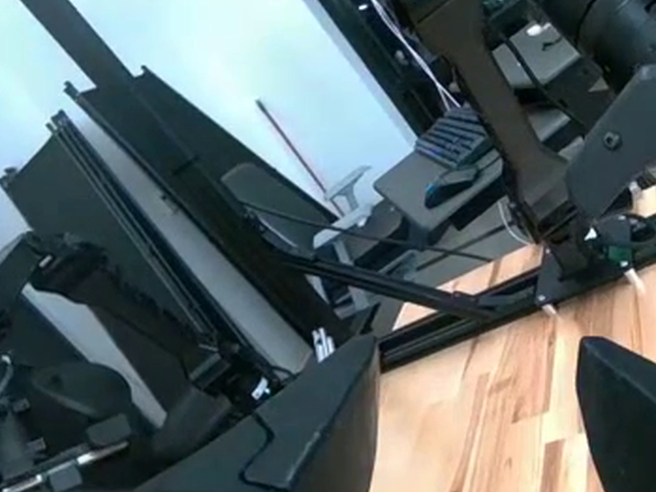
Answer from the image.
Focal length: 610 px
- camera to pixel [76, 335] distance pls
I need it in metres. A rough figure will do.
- 2.76 m
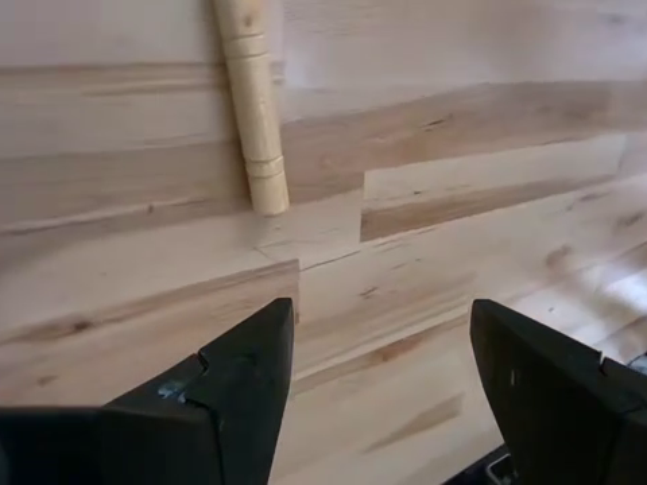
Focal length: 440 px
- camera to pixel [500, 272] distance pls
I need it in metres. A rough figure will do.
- 0.36 m
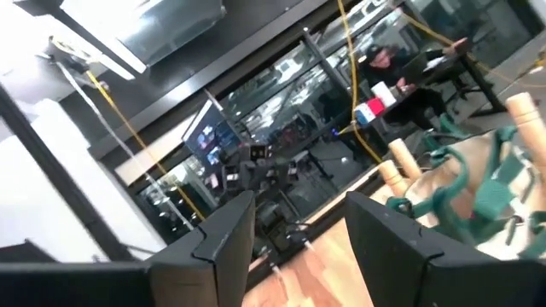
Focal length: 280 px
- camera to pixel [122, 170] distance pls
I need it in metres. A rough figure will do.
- 3.50 m
